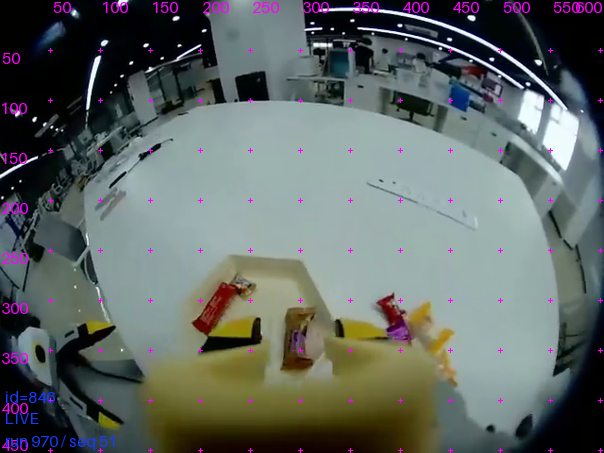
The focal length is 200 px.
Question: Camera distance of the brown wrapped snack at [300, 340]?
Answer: 8.3 inches

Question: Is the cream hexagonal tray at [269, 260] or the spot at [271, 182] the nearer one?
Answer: The cream hexagonal tray at [269, 260]

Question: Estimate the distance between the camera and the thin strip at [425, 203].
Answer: 14.7 inches

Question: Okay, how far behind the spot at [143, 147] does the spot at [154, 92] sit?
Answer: 111.5 inches

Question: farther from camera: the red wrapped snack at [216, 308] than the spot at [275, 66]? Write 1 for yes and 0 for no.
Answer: 0

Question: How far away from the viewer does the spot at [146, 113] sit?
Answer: 148.2 inches

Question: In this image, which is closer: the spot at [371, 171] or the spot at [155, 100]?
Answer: The spot at [371, 171]

